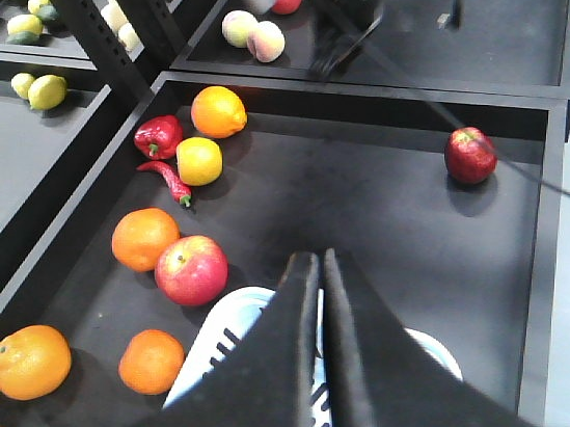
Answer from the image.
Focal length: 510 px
Input: How much jaw opening does the darker apple seen at (469, 155) require in mm? Roughly is fine.
Output: 69
Input: Which is closest to the camera between the basket seen at (234, 329) and the darker apple seen at (469, 155)?
Output: basket
